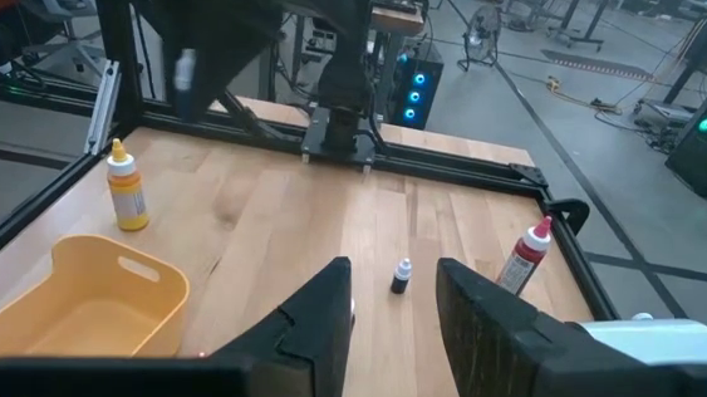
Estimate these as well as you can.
[request] Along whichever side is longest, how long is the bottle near (122, 174)? A rough figure will do. Reply in plain English.
[reply] close to 11 cm
